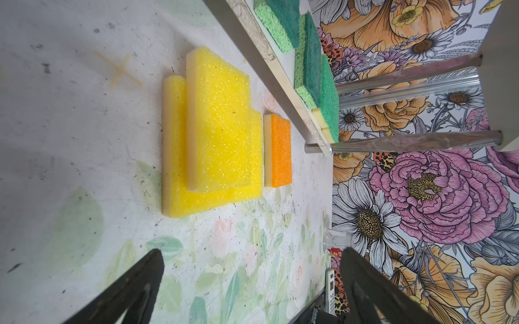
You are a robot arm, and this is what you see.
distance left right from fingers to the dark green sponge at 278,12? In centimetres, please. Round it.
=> 3 centimetres to the right.
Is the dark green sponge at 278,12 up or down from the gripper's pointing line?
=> Up.
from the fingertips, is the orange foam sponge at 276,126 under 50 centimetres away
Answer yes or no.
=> Yes.
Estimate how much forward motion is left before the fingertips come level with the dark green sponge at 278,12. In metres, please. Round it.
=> Approx. 0.16 metres.
